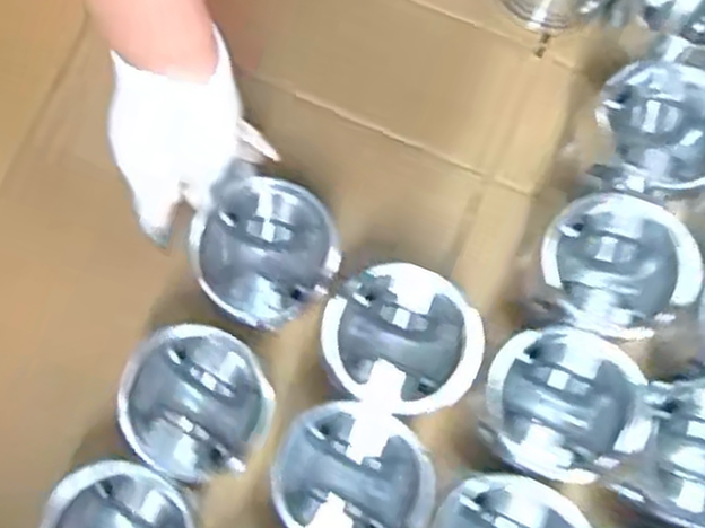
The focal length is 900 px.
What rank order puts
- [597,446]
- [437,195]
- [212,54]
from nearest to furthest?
[212,54], [597,446], [437,195]

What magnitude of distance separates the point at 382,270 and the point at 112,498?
0.713 feet

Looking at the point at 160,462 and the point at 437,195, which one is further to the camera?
the point at 437,195

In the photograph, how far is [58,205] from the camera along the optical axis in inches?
26.04

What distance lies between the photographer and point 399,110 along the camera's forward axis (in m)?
0.685

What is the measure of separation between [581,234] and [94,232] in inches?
14.18

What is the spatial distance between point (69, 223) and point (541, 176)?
351 millimetres

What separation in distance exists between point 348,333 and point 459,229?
0.423 ft

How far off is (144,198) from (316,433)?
0.585 feet

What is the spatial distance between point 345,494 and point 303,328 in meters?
0.116

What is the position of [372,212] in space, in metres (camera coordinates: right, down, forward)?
(0.013, -0.037, 0.645)

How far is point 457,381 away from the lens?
21.44 inches

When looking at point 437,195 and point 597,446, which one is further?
point 437,195

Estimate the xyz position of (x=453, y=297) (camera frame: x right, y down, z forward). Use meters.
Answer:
(0.061, 0.020, 0.560)

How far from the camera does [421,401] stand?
0.549 meters

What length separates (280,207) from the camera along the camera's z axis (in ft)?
1.864

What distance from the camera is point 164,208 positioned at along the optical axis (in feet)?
1.675

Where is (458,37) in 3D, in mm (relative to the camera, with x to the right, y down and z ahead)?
(79, -172, 687)

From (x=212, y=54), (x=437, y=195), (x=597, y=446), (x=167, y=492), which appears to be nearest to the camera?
(x=212, y=54)

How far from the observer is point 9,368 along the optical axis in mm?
649

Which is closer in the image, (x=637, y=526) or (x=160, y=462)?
(x=160, y=462)

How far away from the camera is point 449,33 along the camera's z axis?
687 millimetres

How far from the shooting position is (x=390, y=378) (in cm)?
55.3
